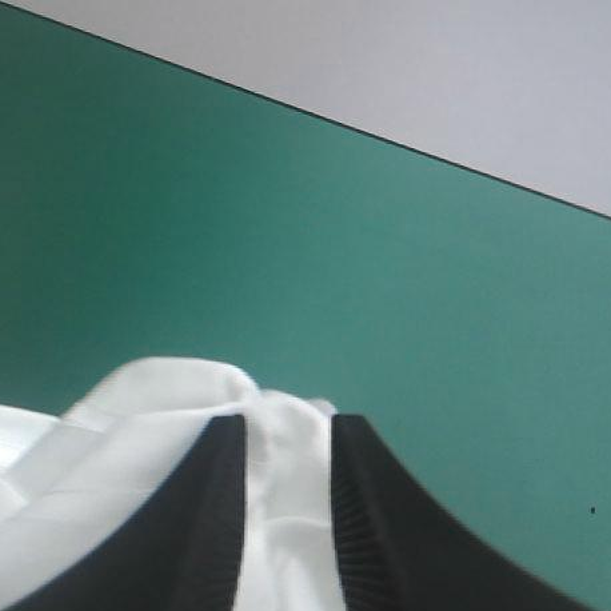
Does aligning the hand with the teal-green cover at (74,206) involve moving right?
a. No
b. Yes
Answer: a
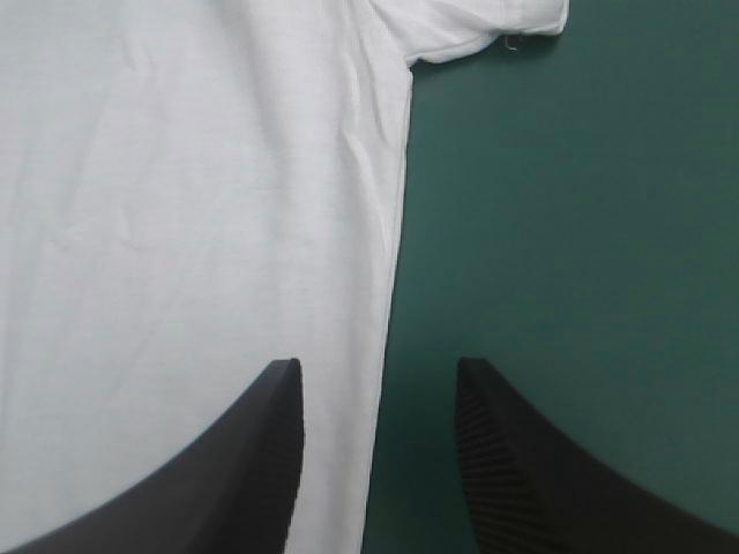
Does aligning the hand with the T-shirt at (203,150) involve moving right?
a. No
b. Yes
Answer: a
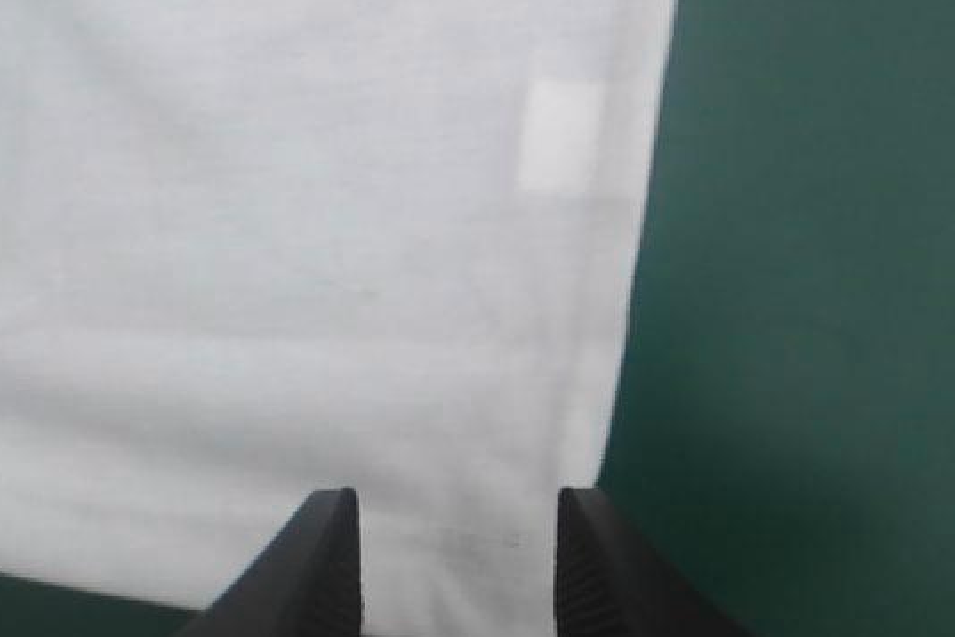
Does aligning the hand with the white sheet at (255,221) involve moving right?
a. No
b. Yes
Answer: a
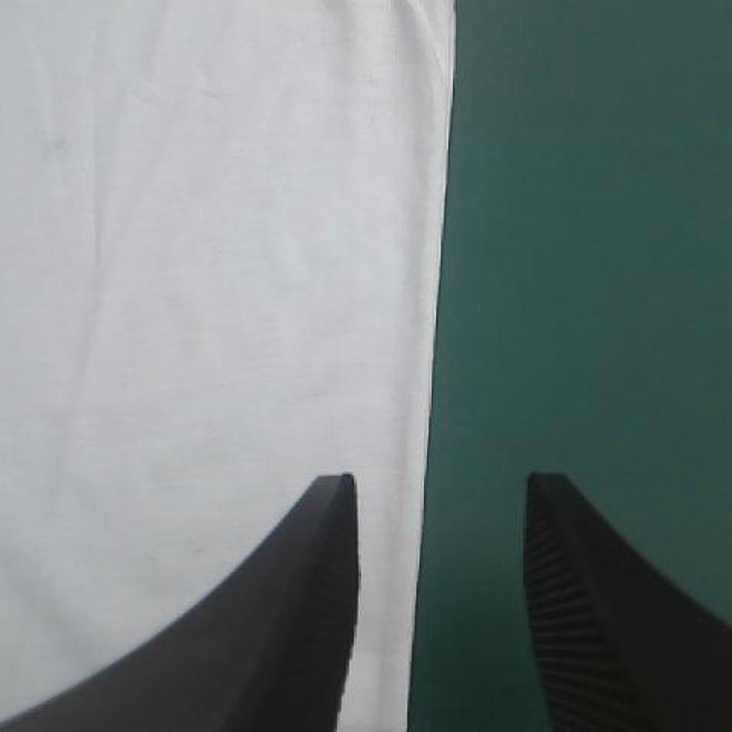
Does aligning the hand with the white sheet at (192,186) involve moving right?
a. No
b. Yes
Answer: a
